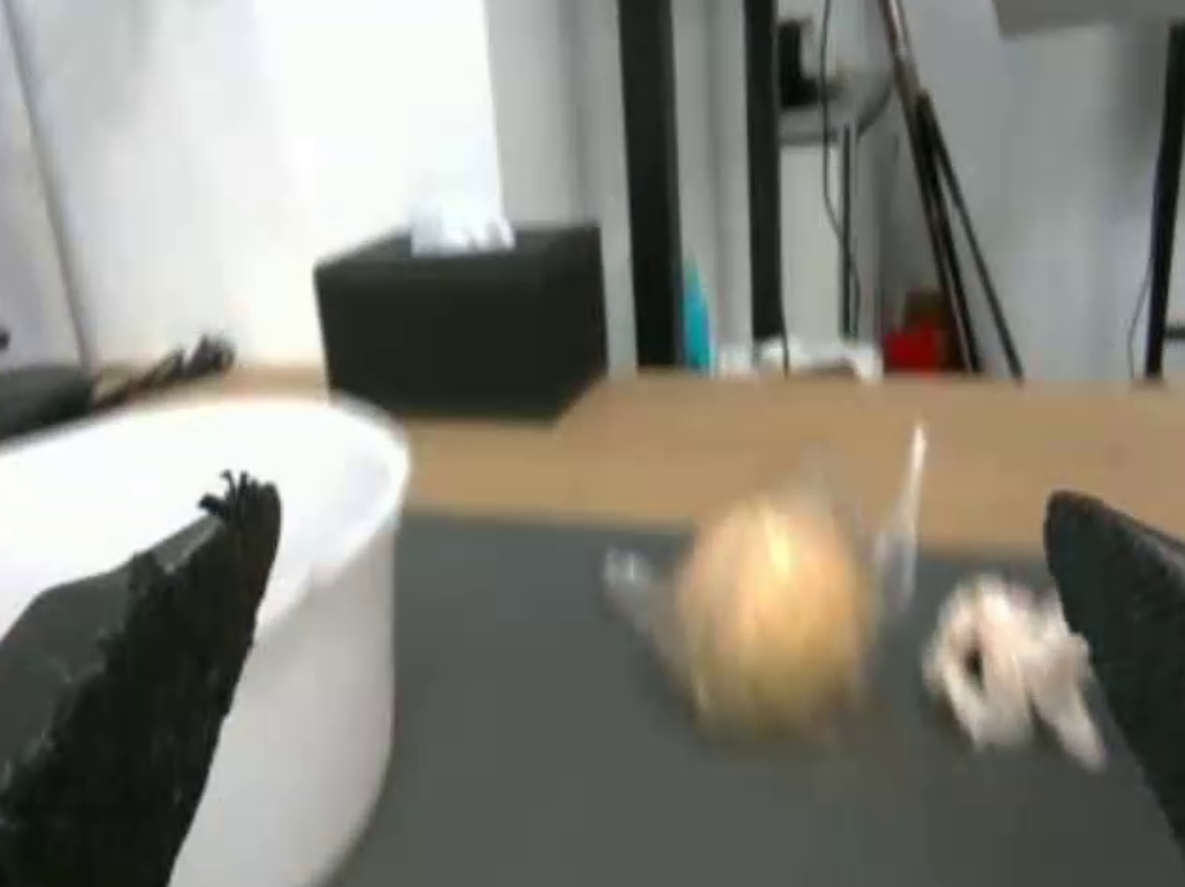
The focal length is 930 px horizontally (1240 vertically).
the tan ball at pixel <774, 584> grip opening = 7.5 cm
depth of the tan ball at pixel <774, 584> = 34.9 cm
